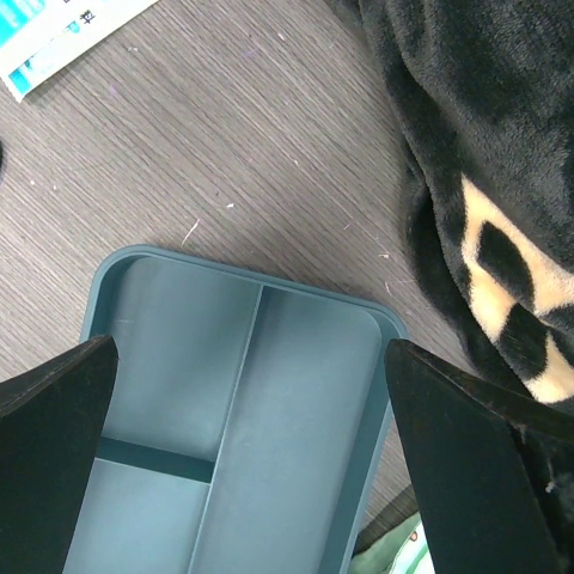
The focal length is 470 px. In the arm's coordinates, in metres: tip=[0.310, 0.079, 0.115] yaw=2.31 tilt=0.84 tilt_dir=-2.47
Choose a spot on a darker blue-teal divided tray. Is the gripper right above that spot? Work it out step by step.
Darker blue-teal divided tray: pixel (250, 413)
Where the gripper would land: (237, 319)
Offset right in the image: about 0.007 m
Offset up in the image: about -0.052 m
Image right, in the arm's axes = (cos(yaw), sin(yaw)) = (cos(2.31), sin(2.31)) = (-0.674, 0.739)
Image up, in the arm's axes = (-sin(yaw), cos(yaw)) = (-0.739, -0.674)
Move = offset right * image right + offset up * image up = 0.007 * (-0.674, 0.739) + (-0.052) * (-0.739, -0.674) = (0.034, 0.040) m
New position = tip + move = (0.310, 0.079) + (0.034, 0.040) = (0.344, 0.119) m
Length of the move = sqrt(0.034^2 + 0.040^2) = 0.052 m
Lined up (within 0.02 m)? 0.052 >= 0.02, so no
